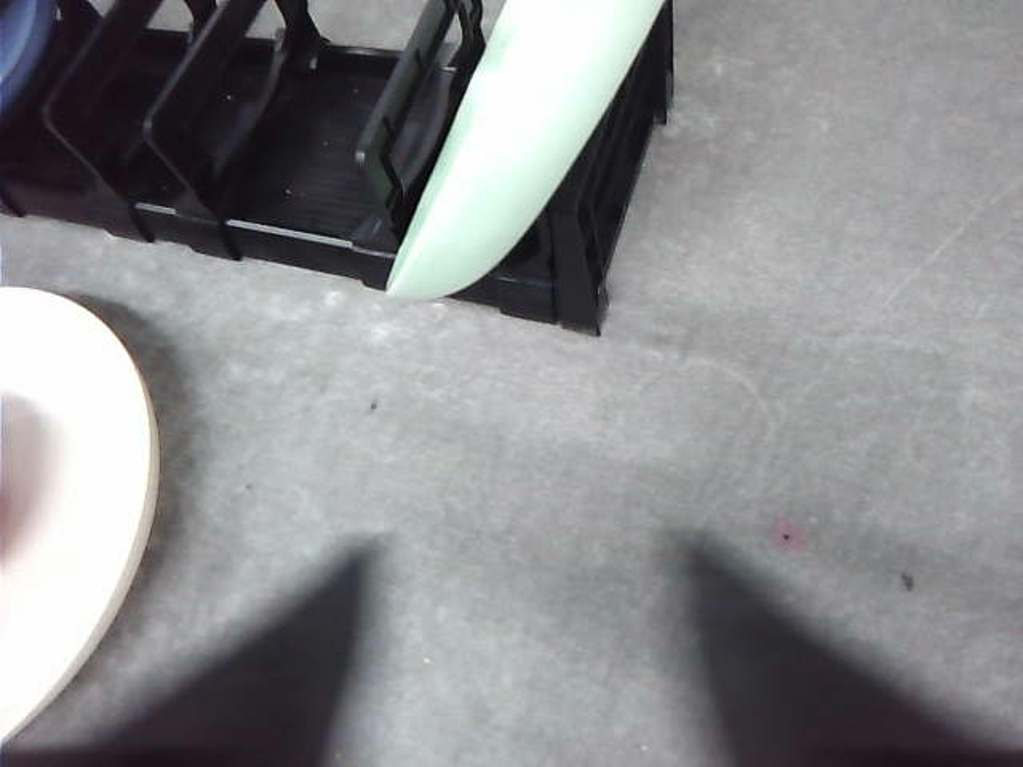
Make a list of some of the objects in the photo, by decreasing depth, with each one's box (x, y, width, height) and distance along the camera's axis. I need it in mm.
white plate: [0, 288, 158, 452], 297 mm
black dish rack: [0, 0, 673, 332], 286 mm
light green plate: [388, 0, 275, 299], 150 mm

